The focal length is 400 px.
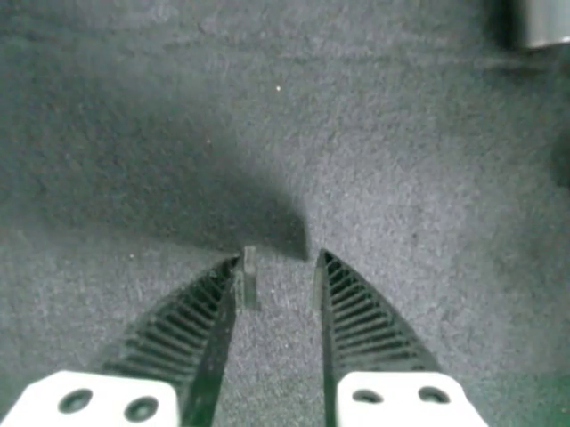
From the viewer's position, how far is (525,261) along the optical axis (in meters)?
0.129

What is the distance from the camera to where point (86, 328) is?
0.137 meters

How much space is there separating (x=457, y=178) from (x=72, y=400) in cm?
11.2

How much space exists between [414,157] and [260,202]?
4.8 centimetres

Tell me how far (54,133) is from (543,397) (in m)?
0.185

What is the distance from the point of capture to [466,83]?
11.5 cm

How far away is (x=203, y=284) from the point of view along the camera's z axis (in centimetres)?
10.9

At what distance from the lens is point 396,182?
0.403ft

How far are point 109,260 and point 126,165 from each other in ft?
0.105

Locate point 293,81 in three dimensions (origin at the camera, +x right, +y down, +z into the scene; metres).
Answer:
(0.005, -0.036, 0.115)

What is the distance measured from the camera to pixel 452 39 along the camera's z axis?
0.369 feet

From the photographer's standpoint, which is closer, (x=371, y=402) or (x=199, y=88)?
(x=371, y=402)

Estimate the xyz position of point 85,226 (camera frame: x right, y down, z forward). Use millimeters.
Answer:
(-60, 6, 127)

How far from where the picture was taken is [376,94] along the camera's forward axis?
116mm

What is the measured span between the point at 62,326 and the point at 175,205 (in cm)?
5.9

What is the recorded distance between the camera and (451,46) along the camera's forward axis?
0.113 metres

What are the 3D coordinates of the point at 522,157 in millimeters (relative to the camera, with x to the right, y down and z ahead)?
(73, -15, 121)

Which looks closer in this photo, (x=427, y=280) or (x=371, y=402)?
(x=371, y=402)

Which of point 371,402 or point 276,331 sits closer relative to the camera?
point 371,402

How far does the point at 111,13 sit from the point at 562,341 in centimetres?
17.4

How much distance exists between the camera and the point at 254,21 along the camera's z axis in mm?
112
